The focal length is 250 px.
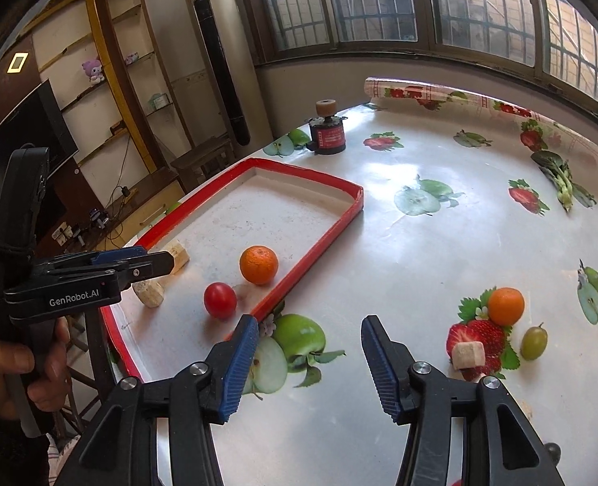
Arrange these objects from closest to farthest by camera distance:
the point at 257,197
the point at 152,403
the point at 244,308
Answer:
the point at 152,403, the point at 244,308, the point at 257,197

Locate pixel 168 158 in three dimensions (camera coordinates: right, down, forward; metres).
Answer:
(-1.087, -0.711, 1.798)

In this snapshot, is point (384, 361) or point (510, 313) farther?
point (510, 313)

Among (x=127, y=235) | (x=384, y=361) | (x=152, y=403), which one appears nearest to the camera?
(x=152, y=403)

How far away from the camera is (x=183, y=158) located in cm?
145.3

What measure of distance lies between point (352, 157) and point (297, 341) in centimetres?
30.4

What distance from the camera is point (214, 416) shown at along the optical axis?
6.0 cm

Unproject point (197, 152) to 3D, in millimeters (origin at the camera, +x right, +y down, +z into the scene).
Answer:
(-678, -609, 1486)

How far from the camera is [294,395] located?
0.521 feet

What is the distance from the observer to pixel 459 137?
39.0cm

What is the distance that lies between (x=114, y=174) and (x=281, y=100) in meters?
1.492

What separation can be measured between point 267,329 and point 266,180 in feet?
0.775

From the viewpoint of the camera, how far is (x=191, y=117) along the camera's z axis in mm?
1752

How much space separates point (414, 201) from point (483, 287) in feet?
0.447

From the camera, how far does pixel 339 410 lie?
14.4 cm

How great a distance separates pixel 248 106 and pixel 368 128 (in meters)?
1.585

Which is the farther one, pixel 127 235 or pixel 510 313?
pixel 127 235

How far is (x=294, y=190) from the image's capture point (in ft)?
1.091

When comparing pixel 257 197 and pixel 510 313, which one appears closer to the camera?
pixel 510 313

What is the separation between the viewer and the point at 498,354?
0.136 metres

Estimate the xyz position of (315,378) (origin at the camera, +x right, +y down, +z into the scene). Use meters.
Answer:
(0.012, 0.100, 0.165)

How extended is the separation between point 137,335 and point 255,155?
327 millimetres

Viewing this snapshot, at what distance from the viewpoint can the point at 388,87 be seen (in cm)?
45.3
